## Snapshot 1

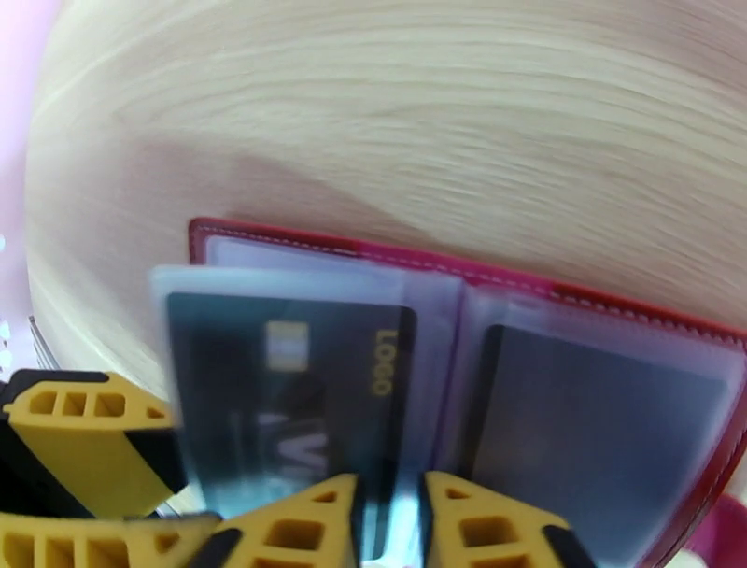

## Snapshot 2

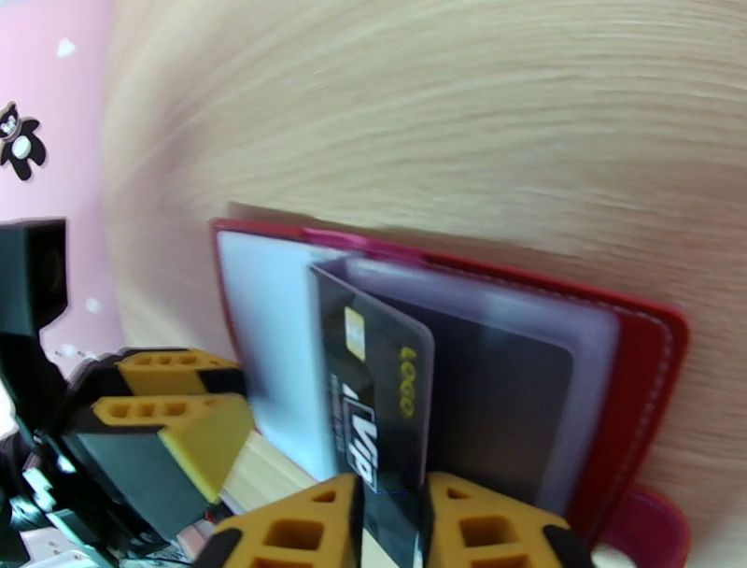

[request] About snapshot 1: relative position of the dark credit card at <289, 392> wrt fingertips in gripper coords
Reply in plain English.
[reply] The fingertips will meet the dark credit card at <289, 392> after a gripper-frame move of 23 mm to the left, 29 mm up and 4 mm forward.
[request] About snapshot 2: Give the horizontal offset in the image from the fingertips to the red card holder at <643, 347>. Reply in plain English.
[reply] The arm's lateral step to align the jaws with the red card holder at <643, 347> is 44 mm to the right.
